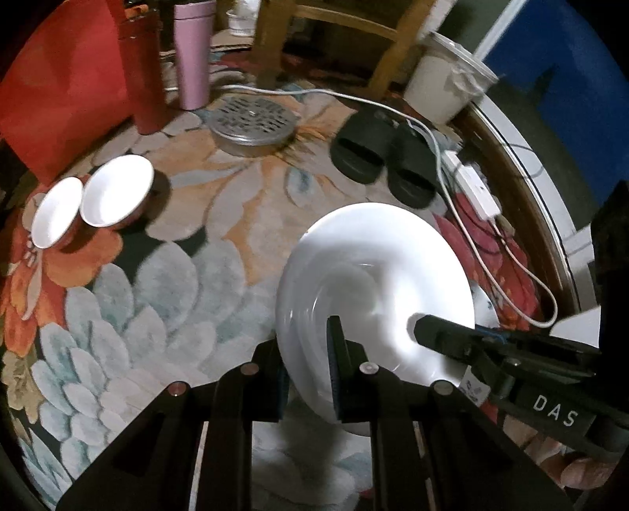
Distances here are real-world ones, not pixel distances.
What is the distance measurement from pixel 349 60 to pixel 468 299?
30.65 inches

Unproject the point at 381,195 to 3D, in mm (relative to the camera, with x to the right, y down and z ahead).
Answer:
(108, -105, 369)

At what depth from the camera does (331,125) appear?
1.353ft

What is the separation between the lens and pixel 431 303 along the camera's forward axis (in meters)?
0.13

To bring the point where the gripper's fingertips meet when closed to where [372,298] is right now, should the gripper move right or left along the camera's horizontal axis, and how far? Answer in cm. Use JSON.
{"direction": "right", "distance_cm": 3.8}

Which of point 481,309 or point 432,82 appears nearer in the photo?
point 481,309

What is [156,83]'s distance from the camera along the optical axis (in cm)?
23.6

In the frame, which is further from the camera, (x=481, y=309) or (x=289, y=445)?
(x=481, y=309)

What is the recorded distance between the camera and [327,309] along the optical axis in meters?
0.14

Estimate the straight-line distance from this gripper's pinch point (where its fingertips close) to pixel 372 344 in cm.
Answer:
4.3

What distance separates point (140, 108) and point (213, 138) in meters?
0.15

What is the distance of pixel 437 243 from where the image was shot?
127mm

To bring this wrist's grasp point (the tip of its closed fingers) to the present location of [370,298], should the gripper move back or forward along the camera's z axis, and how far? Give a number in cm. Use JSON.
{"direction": "forward", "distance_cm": 2.2}

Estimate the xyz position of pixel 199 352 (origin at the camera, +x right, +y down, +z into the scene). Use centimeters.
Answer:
(-12.1, 9.5, 22.1)

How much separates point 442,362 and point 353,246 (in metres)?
0.09

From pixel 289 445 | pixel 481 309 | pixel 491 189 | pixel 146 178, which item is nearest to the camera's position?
pixel 289 445

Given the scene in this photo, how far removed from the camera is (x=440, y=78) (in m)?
0.43

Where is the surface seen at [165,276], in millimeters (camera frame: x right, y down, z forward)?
(-170, 17, 240)

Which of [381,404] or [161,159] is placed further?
[161,159]

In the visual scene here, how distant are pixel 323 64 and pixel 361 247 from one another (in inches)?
27.28

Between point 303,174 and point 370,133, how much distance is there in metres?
0.14

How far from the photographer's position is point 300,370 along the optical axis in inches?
3.45

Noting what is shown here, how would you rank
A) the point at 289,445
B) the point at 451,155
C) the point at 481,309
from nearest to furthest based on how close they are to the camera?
the point at 289,445 → the point at 481,309 → the point at 451,155

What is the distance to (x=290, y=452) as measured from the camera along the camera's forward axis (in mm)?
201

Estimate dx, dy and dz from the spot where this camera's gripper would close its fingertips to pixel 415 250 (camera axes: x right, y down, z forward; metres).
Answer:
(0.060, -0.042, 0.004)

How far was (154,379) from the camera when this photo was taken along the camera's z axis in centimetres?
19.5

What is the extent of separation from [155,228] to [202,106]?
0.875 ft
